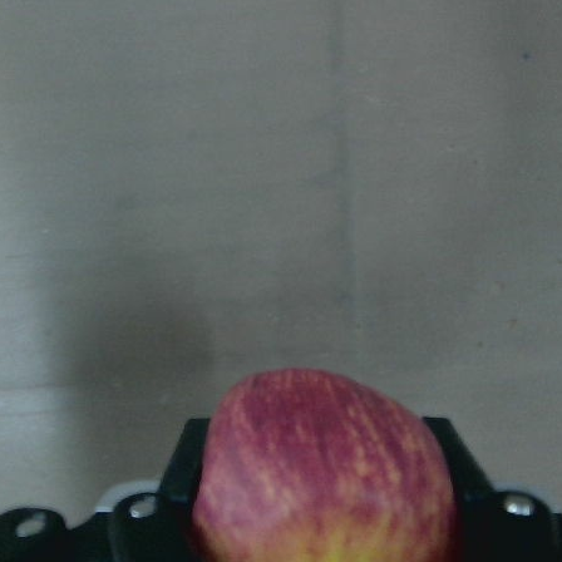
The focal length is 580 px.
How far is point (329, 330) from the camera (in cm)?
19.7
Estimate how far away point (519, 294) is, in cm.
19.4
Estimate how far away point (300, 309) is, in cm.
19.6
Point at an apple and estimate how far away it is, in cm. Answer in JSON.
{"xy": [324, 471], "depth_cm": 10.2}
